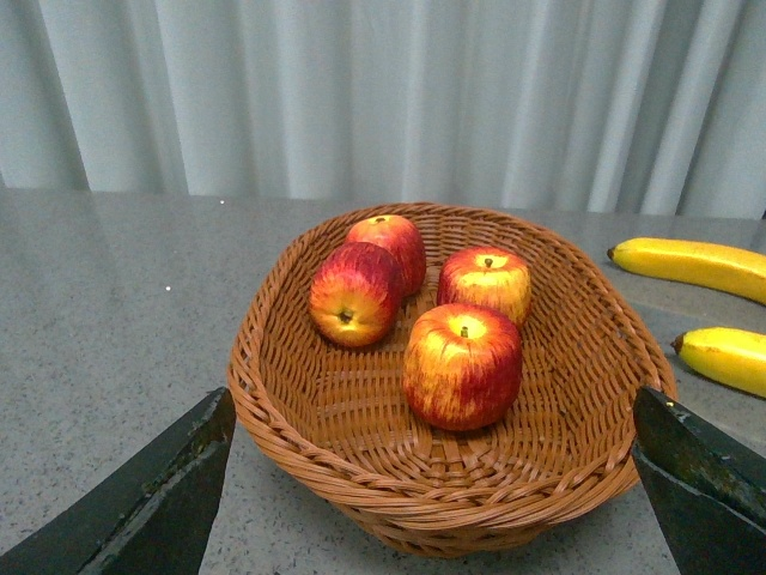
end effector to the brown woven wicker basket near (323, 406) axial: 145 millimetres.
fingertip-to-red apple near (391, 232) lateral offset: 1 millimetre to the left.
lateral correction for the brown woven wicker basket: 45 millimetres to the left.
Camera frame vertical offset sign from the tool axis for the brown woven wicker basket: Down.
